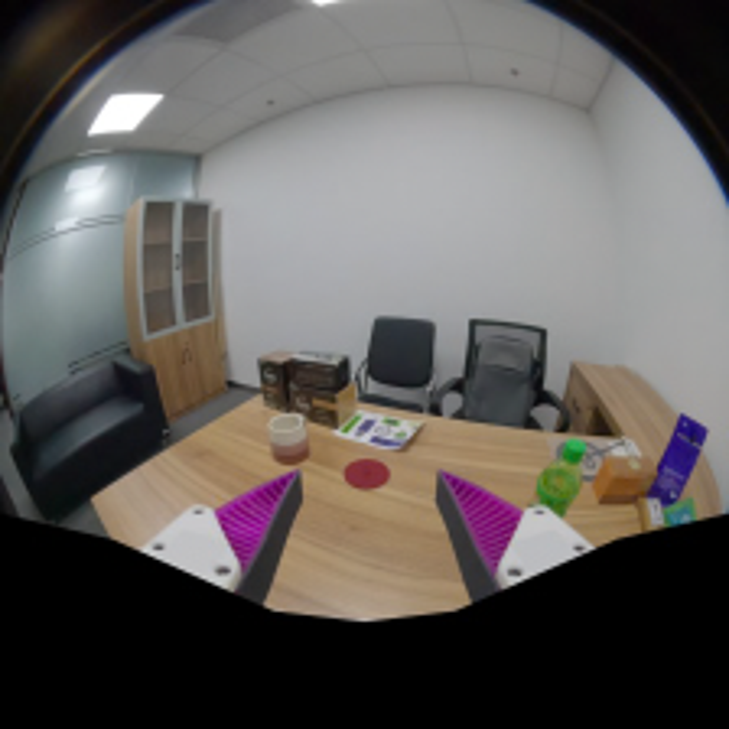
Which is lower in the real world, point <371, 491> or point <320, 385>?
Point <371, 491> is lower.

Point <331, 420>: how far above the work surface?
Its height is 2.6 centimetres.

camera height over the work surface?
It's 36.9 centimetres up.

